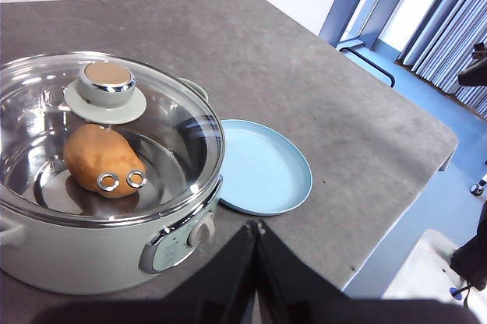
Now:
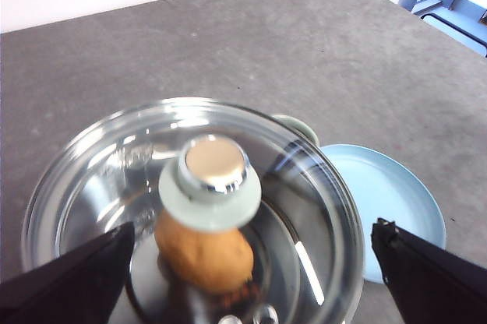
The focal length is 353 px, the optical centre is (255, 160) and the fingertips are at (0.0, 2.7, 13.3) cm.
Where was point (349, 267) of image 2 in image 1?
[213, 170]
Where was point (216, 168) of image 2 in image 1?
[109, 81]
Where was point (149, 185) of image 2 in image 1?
[66, 125]
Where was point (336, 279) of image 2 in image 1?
[201, 176]
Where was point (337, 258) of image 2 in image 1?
[205, 165]
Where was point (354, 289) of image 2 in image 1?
[212, 179]
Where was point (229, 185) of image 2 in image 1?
[116, 88]
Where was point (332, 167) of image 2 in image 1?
[212, 110]
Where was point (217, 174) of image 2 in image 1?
[108, 83]
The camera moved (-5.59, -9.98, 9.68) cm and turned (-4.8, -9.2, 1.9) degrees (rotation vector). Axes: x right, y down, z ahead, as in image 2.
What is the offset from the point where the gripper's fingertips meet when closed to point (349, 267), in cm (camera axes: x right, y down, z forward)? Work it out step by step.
Match in image 1: (213, 170)
Lens distortion: small
Corrected for the turn = (213, 170) rotated by (4.8, 9.2, -1.9) degrees = (270, 141)
Shift in y = 141 - 267 = -126 px
Pixels from centre = 141 - 160 = -19 px
Depth = (focal length × move down - pixels from centre × move ahead) / shift = (353 × (-9.98) - (-19) × 9.68) / (-126) = (-3522.94 - (-183.92)) / (-126) = -3339.02 / (-126) = 26.5 cm
Right of the camera = (x - centre x) × depth / focal length = (349 - 255) × 26.5 / 353 = 7.1 cm
Down from the camera = (y - centre y) × depth / focal length = (267 - 160) × 26.5 / 353 = 8.0 cm
Offset = (right, down, depth) - fingertips = (7.1, 8.0, 26.5) - (0.0, 2.7, 13.3) = (7.1, 5.3, 13.2) cm
If I closed now, would that point be between the fingertips? no
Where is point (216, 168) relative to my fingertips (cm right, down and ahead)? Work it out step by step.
Match in image 1: (109, 81)
Lens distortion: small
Corrected for the turn = (109, 81) rotated by (4.8, 9.2, -1.9) degrees = (167, 58)
Shift in y = 58 - 168 = -110 px
Pixels from centre = 58 - 160 = -102 px
Depth = (focal length × move down - pixels from centre × move ahead) / shift = (353 × (-9.98) - (-102) × 9.68) / (-110) = (-3522.94 - (-987.36)) / (-110) = -2535.58 / (-110) = 23.1 cm
Right of the camera = (x - centre x) × depth / focal length = (216 - 255) × 23.1 / 353 = -2.6 cm
Down from the camera = (y - centre y) × depth / focal length = (168 - 160) × 23.1 / 353 = 0.5 cm
Offset = (right, down, depth) - fingertips = (-2.6, 0.5, 23.1) - (0.0, 2.7, 13.3) = (-2.6, -2.2, 9.8) cm
If I closed now, would that point be between the fingertips? no
